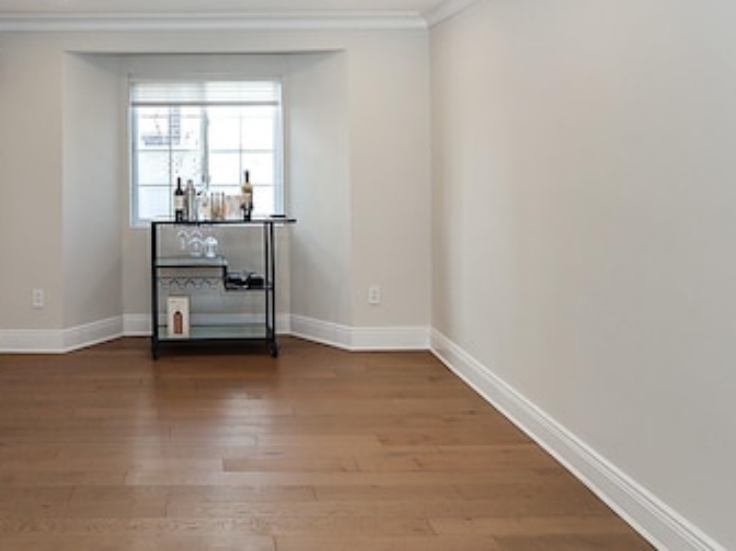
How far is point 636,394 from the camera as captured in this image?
2758 millimetres

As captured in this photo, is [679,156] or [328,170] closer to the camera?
[679,156]

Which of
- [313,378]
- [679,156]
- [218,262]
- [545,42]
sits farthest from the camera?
[218,262]

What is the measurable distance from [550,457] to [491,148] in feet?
5.34

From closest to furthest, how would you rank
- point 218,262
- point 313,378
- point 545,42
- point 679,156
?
point 679,156 → point 545,42 → point 313,378 → point 218,262

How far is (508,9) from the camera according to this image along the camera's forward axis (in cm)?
357

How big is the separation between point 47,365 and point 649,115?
3724 mm

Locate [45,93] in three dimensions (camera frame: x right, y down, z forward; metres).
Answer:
(-2.23, -1.26, 4.27)

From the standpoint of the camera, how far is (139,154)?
5.10 m

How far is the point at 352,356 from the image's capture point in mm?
4796

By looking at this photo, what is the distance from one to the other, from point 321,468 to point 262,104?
3164 millimetres

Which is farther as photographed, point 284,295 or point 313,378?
point 284,295

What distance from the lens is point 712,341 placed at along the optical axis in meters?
2.35

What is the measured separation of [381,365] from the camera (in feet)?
15.2

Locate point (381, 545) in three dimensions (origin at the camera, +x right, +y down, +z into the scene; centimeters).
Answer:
(2, 93, 248)

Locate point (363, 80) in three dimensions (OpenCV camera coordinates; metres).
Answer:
(-0.04, -1.38, 4.69)

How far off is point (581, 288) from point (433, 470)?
1.01 metres

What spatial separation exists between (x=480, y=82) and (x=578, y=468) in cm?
210

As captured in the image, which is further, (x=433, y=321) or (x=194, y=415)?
(x=433, y=321)

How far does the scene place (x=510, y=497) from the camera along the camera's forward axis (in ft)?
9.60

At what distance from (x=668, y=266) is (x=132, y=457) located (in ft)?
7.56

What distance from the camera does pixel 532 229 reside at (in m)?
3.47

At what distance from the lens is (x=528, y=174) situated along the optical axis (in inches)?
136
